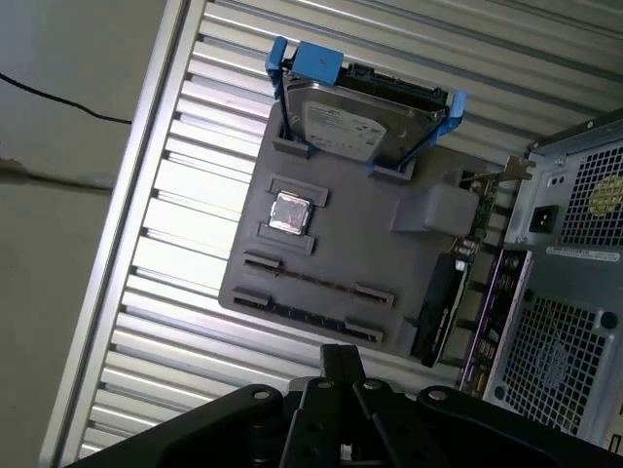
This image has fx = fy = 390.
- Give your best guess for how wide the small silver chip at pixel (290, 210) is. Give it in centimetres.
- 3.5 centimetres.
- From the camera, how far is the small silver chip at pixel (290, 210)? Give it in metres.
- 0.359 metres.
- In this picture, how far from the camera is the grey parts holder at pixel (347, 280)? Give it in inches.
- 14.6 inches.
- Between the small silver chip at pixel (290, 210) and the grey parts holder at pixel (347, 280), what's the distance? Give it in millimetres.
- 86 millimetres.
